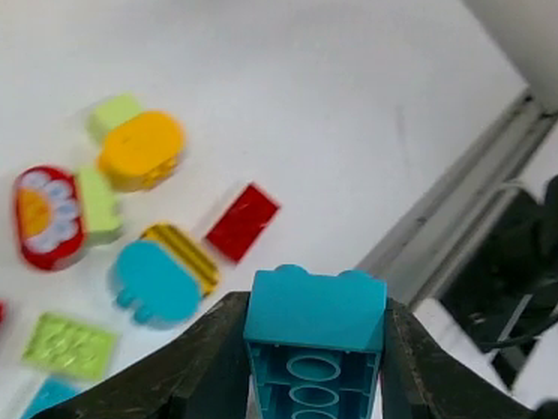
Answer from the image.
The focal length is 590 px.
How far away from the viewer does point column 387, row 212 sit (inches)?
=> about 21.6 inches
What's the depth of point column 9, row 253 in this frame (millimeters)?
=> about 396 millimeters
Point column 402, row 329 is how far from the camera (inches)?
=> about 4.5 inches
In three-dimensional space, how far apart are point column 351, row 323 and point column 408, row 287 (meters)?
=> about 0.427 meters
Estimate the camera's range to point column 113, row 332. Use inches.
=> about 15.9 inches
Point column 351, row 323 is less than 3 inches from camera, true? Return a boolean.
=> false
